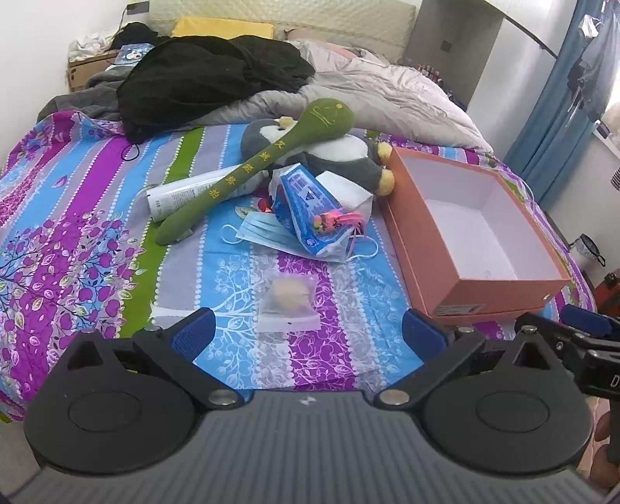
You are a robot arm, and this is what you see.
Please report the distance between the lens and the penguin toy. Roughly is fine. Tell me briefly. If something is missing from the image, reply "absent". Maybe 529 millimetres.
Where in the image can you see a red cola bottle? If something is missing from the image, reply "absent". absent
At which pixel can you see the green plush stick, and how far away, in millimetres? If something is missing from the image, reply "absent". (x=252, y=170), 484 millimetres
